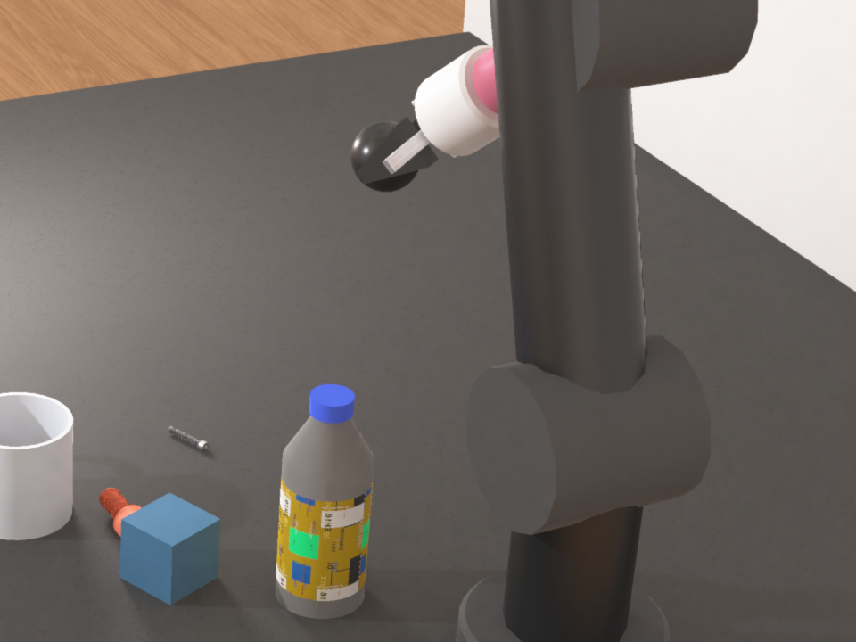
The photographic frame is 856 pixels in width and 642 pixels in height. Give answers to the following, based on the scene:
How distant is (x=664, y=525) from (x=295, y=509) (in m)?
0.32

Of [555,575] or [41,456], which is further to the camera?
[41,456]

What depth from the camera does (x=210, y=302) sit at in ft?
6.88

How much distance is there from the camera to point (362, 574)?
67.10 inches

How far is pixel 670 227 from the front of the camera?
2299mm

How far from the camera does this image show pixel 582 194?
1515mm

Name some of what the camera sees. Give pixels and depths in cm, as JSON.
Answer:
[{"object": "block", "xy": [169, 548], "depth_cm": 168.0}, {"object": "bolt", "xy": [189, 439], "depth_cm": 188.8}]

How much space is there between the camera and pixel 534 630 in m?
1.62

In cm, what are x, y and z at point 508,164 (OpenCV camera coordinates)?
(5.0, -9.8, 153.5)

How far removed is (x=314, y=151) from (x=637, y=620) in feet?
2.80

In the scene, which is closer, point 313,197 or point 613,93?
point 613,93

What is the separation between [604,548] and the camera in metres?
1.59

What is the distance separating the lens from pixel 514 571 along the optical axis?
1623 millimetres

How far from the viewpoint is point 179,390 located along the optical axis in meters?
1.96

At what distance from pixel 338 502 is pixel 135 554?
157 millimetres

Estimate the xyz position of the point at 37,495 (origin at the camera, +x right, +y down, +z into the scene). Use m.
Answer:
(-0.278, 0.124, 1.744)

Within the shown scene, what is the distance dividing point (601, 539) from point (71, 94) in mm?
1069

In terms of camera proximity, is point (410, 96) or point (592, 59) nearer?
point (592, 59)
